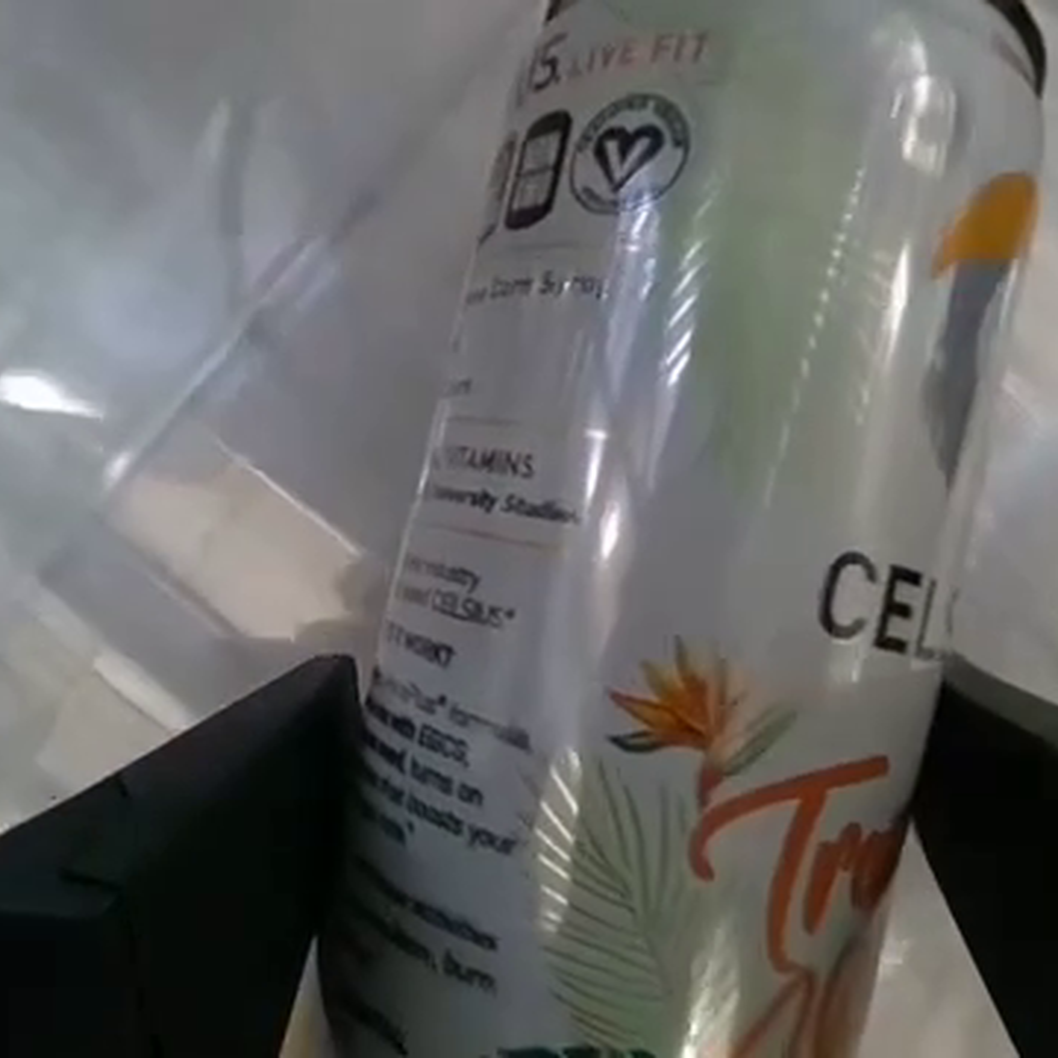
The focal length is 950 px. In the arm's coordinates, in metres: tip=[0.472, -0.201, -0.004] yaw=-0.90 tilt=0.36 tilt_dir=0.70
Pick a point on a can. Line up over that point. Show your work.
Can: at (665, 630)
Going straight down, the gripper lands at: (634, 691)
Offset right in the picture ≈ 0.000 m
Offset up in the picture ≈ 0.010 m
Picture right, in the arm's axes = (cos(yaw), sin(yaw)) = (cos(-0.90), sin(-0.90)) = (0.622, -0.783)
Picture up, in the arm's axes = (-sin(yaw), cos(yaw)) = (0.783, 0.622)
Move = offset right × picture right + offset up × picture up = 0.000 × (0.622, -0.783) + 0.010 × (0.783, 0.622) = (0.008, 0.006) m
Target = tip + move = (0.472, -0.201) + (0.008, 0.006) = (0.480, -0.195) m
Length of the move = √(0.008² + 0.006²) = 0.010 m
Lined up to begin with (within 0.02 m)? 0.010 < 0.02, so yes
